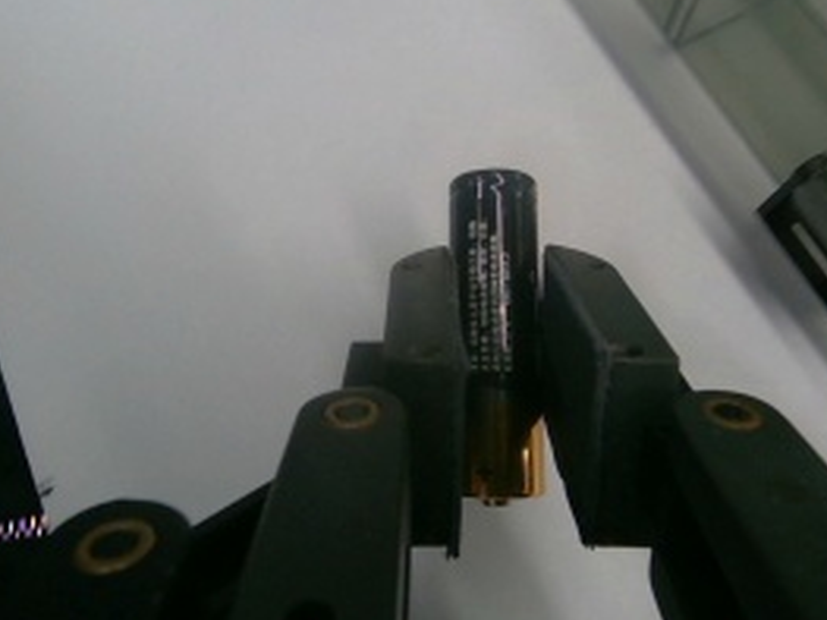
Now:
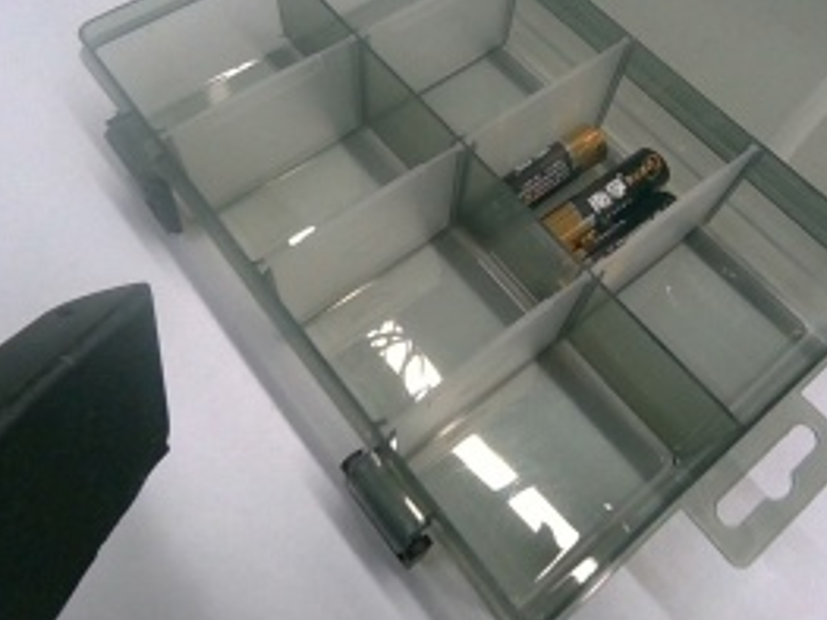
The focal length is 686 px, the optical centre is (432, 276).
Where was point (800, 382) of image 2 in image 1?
out of view
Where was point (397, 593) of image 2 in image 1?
[799, 346]
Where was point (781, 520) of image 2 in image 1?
out of view
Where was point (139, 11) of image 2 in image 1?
out of view
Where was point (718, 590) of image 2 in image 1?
out of view
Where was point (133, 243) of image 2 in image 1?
out of view
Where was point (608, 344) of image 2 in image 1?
out of view
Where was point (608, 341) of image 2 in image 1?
out of view
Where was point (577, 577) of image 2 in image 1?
out of view
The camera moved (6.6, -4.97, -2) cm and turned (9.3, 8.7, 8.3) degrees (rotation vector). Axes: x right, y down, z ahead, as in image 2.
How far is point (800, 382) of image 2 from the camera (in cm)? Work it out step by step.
In image 1: out of view, so can't triangulate
Depth: about 15.5 cm
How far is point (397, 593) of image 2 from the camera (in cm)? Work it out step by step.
In image 1: (799, 346)
Lens distortion: small
With the camera's turn undone = (799, 346) rotated by (-9.3, -8.7, -8.3) degrees = (695, 408)
Shift in x = 695 - 397 = 298 px
Pixels from centre = 695 - 432 = 263 px
Depth = (focal length * move right - pixels from centre * move ahead) / shift = (686 * 6.6 - 263 * (-2)) / 298 = (4527.6 - (-526)) / 298 = 5053.6 / 298 = 17.0 cm
